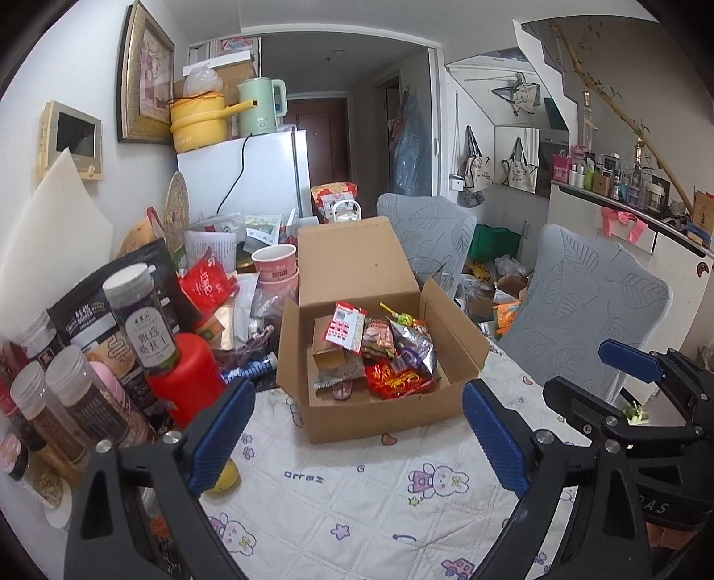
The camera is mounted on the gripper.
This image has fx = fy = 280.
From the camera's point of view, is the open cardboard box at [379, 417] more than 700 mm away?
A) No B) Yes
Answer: A
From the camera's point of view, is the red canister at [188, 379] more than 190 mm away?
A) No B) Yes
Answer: B
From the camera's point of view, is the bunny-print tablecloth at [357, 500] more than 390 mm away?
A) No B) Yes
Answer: A
